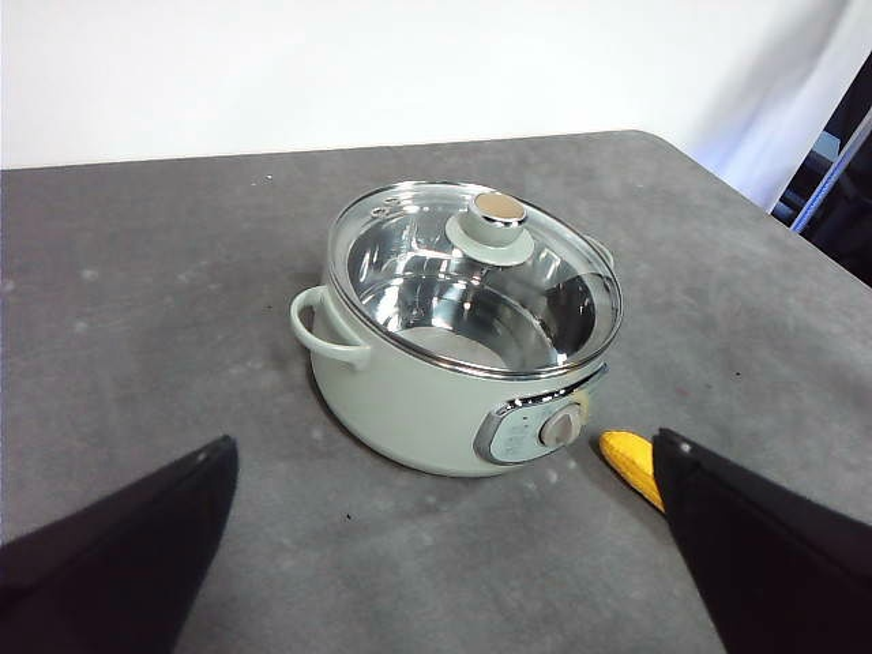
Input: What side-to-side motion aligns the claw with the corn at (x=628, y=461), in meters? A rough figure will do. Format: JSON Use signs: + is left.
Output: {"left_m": -0.16}
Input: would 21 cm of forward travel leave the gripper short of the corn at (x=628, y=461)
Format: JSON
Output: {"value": true}
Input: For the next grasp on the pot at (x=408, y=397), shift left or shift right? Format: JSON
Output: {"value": "left"}
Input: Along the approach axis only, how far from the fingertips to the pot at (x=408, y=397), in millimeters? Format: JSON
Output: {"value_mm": 271}
